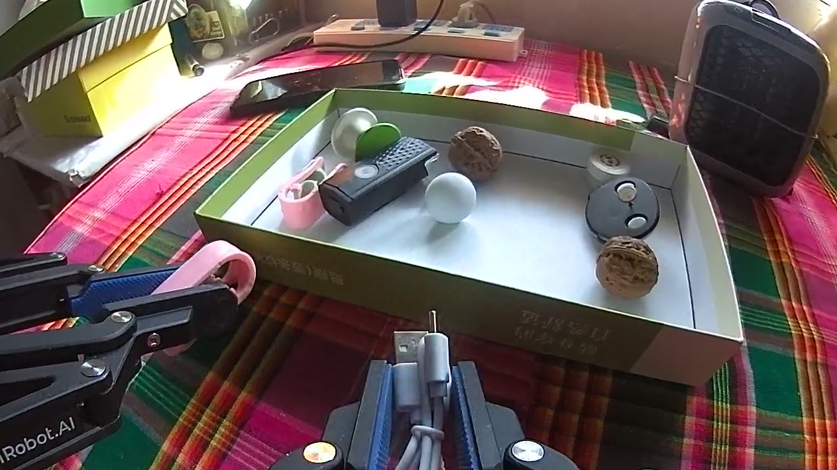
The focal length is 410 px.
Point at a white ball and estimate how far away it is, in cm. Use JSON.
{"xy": [451, 192], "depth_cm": 19.8}
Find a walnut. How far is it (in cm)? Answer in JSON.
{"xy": [473, 148], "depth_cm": 21.9}
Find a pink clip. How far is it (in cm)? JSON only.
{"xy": [300, 202], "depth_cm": 20.2}
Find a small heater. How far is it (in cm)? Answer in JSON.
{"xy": [742, 88], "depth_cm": 18.9}
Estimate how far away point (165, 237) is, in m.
0.222
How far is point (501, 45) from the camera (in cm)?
38.3
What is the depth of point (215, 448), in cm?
13.5
